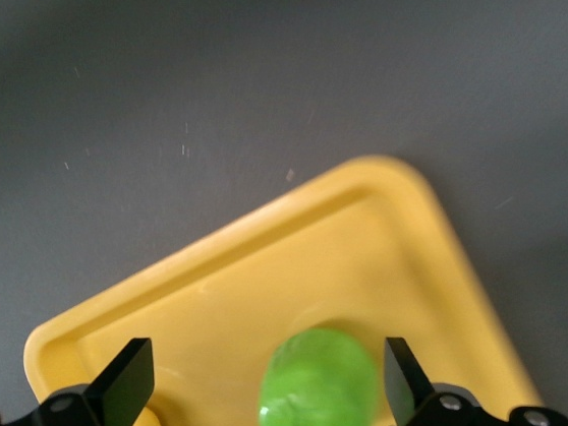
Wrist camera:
how far is the spot at [359, 97] from the spot at [219, 215] in real life
I need it in cm. Digits only. 12.5
I'm trying to tell which is farther from the camera, the spot at [337, 140] or the apple. Don't guess: give "missing" if it isn't shown. spot at [337, 140]
